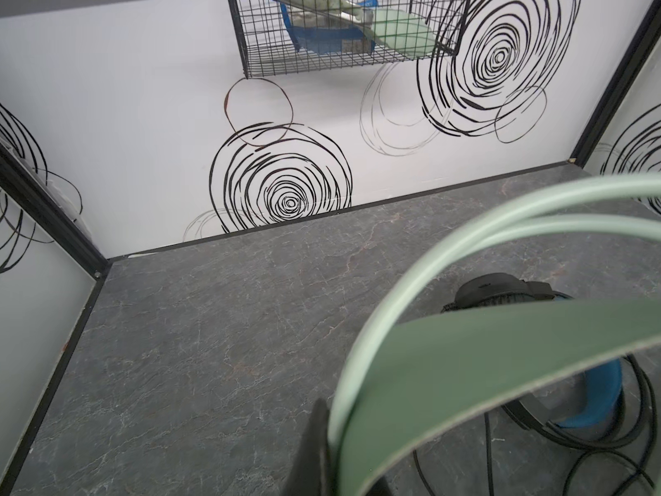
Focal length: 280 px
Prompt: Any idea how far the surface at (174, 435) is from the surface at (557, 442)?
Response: 459 millimetres

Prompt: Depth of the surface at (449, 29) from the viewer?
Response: 493 millimetres

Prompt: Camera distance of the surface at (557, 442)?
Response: 300 millimetres

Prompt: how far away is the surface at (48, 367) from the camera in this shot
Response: 473 millimetres

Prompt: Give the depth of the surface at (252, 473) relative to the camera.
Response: 321 millimetres

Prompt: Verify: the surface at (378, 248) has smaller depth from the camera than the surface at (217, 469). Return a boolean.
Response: false

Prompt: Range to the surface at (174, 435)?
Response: 356 millimetres

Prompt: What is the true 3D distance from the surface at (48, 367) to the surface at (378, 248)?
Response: 603 millimetres

